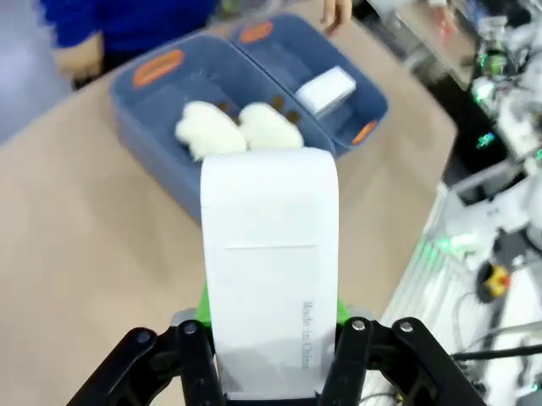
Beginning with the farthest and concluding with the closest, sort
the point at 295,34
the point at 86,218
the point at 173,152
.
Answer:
the point at 295,34 > the point at 173,152 > the point at 86,218

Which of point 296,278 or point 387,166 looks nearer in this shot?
point 296,278

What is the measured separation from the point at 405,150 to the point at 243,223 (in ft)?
2.209

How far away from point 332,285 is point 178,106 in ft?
1.506

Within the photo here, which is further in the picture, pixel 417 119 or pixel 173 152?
pixel 417 119

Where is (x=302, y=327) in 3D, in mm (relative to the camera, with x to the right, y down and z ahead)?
(9, 39, 104)

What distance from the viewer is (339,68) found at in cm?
54.7

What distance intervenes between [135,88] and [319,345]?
17.71 inches

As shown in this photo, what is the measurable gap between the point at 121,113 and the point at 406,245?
0.539 m

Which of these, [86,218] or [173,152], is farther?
[173,152]

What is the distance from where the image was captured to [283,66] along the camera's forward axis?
58.3 cm

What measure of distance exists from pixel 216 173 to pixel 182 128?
0.359 metres

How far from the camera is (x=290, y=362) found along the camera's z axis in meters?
0.106

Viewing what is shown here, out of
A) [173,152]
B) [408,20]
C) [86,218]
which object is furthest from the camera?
[408,20]

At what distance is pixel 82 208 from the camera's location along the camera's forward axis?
0.359m

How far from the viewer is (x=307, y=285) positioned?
102mm

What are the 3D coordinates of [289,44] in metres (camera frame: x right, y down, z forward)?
(0.026, -0.379, 0.589)

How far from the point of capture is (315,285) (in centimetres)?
10.2

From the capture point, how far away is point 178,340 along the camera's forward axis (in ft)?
0.327

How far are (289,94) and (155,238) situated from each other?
0.289m

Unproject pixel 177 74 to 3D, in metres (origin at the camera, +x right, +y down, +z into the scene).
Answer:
(-0.169, -0.245, 0.460)

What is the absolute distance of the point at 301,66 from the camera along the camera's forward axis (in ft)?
1.972

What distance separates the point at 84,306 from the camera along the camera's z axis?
32.3 centimetres
